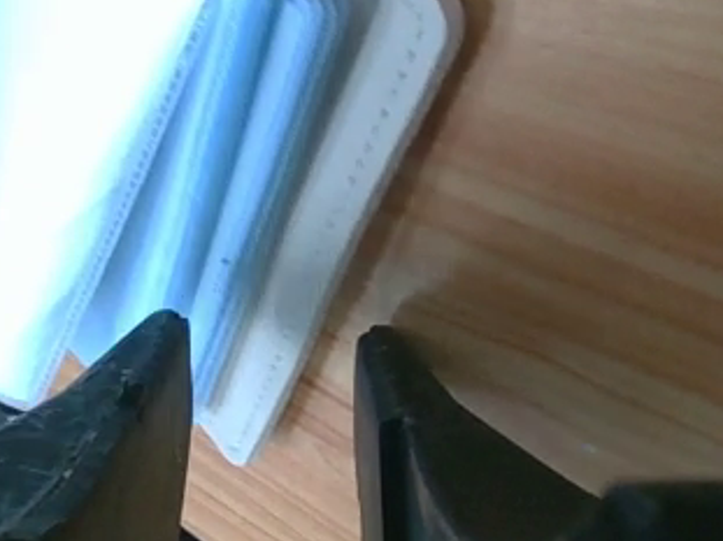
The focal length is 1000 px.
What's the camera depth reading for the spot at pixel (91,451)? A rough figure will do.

91 millimetres

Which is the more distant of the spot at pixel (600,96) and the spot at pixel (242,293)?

the spot at pixel (242,293)

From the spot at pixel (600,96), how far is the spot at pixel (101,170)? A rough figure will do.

70 millimetres

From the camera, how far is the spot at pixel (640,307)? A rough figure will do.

118 millimetres

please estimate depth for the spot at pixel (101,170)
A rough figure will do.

139 millimetres

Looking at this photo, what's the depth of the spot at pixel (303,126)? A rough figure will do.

123 millimetres

